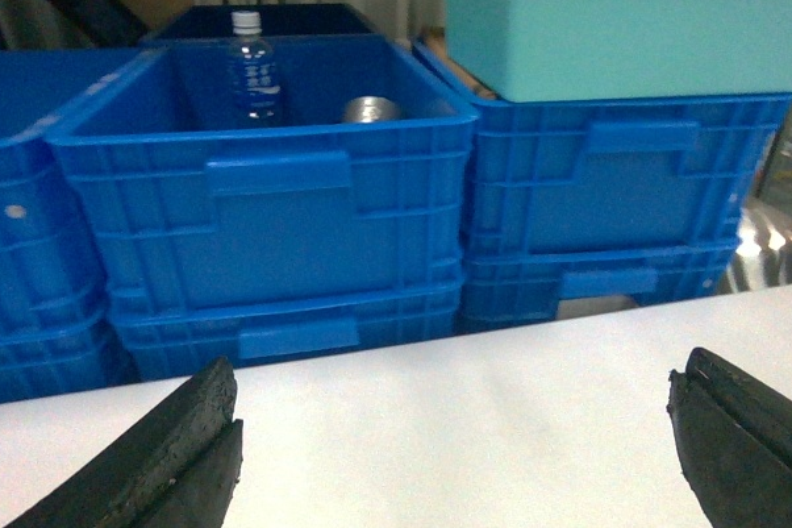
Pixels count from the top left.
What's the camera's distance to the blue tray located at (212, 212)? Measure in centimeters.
40.6 cm
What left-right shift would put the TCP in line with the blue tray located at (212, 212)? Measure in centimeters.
16.1 cm to the left
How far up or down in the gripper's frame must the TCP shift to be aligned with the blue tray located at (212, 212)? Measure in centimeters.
10.7 cm down
